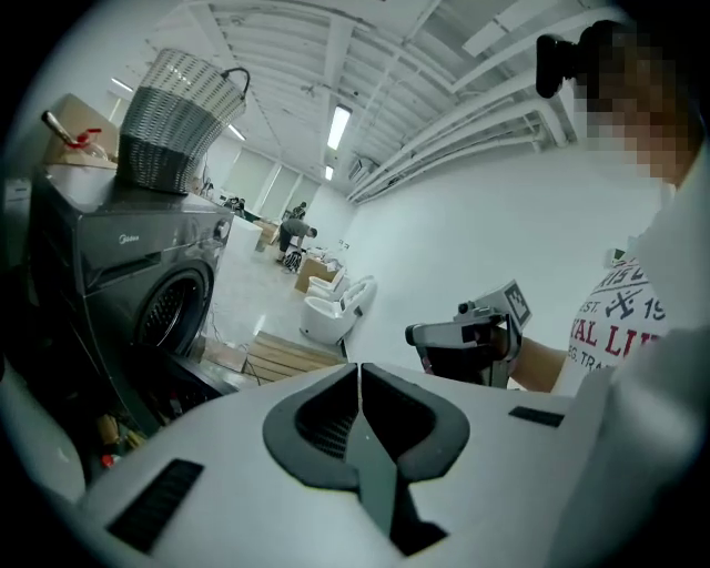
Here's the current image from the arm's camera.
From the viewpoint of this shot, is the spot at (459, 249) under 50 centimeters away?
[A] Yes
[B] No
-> B
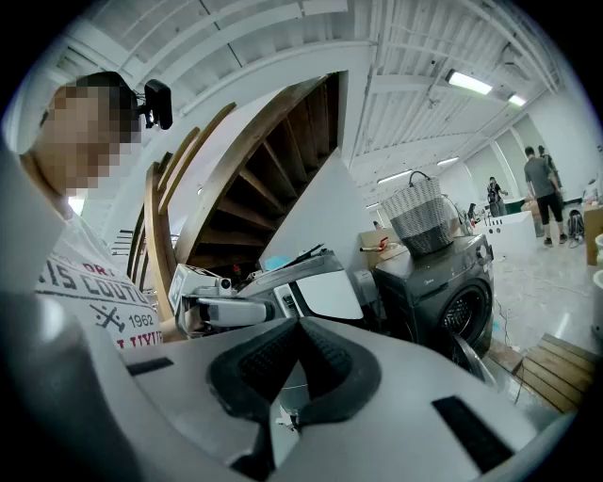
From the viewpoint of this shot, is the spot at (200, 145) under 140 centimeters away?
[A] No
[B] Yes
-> B
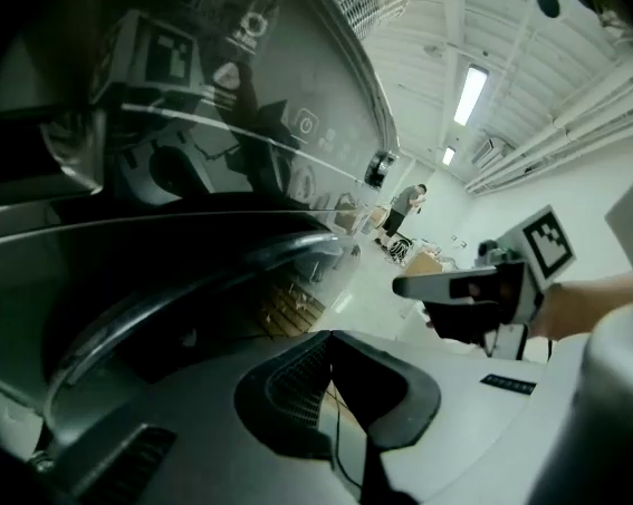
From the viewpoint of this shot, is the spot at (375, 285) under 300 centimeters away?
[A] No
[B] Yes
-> B
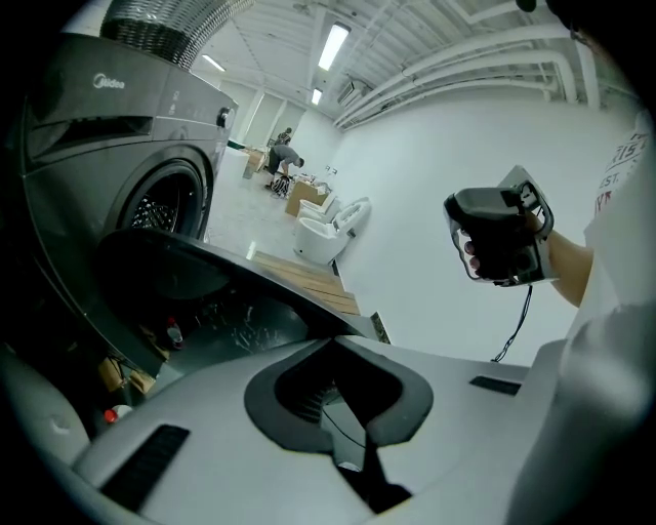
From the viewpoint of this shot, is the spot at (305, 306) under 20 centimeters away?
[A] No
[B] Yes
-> B
